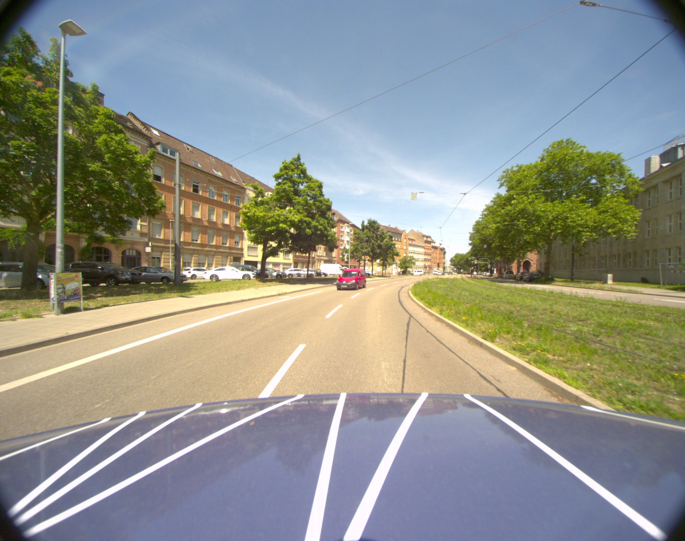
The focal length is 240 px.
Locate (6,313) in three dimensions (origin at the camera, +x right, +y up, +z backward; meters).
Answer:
(-10.92, -1.30, -7.79)

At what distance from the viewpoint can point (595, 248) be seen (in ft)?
129

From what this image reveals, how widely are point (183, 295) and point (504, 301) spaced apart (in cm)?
1661

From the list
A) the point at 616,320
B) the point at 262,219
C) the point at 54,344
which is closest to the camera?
the point at 54,344

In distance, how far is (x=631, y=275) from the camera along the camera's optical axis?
99.1 ft

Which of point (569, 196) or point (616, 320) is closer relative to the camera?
point (616, 320)

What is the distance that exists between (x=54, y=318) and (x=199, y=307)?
3919 mm

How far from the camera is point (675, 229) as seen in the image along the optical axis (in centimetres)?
2461

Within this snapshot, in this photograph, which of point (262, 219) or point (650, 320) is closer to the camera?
point (650, 320)

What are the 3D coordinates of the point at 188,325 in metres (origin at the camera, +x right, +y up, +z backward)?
(-4.81, -1.61, -7.44)

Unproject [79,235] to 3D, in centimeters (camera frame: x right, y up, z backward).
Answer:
(-2442, 348, -2222)

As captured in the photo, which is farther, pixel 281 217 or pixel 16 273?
pixel 281 217

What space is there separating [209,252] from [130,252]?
9206 mm

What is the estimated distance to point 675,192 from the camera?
24579mm

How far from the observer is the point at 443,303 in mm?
10772

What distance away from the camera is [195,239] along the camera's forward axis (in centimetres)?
3285

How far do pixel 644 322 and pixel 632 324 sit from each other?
1252 mm

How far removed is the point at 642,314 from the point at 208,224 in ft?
133

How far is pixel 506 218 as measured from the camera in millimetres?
29286

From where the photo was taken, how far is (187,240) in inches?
1246

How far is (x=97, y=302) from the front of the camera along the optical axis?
10.2 meters

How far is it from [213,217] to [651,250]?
55.1 metres

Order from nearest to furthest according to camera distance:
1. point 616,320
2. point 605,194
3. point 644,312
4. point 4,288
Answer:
point 616,320, point 644,312, point 4,288, point 605,194
